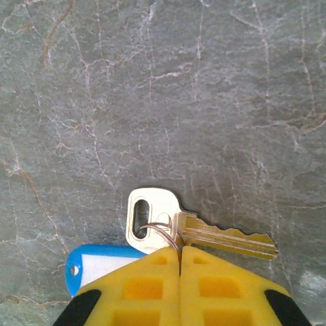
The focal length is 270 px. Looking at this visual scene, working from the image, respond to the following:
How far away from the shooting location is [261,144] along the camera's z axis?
0.251ft

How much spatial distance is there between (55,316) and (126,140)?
4.26 inches

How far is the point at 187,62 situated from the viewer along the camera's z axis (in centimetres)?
8.1

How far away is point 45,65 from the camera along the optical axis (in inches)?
4.15

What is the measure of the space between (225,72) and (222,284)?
0.197 ft

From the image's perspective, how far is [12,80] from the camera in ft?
0.377

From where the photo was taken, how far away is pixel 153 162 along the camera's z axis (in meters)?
0.094

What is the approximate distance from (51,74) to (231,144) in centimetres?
7.4

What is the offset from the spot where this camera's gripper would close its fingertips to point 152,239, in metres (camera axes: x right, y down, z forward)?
(-0.011, -0.007, 0.004)

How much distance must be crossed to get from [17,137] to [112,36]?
0.065m

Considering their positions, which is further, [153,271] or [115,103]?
[115,103]

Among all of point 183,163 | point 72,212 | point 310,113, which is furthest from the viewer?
point 72,212

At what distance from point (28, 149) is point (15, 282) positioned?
3.17 inches

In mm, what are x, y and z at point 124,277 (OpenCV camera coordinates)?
(-10, 31, 72)

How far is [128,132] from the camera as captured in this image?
0.096 metres

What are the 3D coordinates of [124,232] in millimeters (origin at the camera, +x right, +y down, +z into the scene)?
(-15, 28, 108)

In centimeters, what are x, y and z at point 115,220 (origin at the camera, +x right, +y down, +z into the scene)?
(-1.9, 2.3, 10.8)

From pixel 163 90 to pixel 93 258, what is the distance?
0.068m

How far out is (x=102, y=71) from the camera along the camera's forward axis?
0.311ft

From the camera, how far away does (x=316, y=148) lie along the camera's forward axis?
70 millimetres

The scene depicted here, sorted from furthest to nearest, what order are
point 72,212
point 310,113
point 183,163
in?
1. point 72,212
2. point 183,163
3. point 310,113

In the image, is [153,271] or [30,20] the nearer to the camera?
[153,271]

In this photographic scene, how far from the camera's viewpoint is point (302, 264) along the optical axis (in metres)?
0.080

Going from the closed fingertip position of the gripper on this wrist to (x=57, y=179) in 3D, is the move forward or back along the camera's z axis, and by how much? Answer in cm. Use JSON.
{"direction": "forward", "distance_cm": 2.4}

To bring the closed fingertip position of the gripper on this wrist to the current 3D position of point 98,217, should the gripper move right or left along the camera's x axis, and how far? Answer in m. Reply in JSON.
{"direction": "left", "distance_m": 0.034}

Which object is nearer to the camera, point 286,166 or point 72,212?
point 286,166

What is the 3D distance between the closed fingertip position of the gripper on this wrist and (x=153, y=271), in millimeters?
22
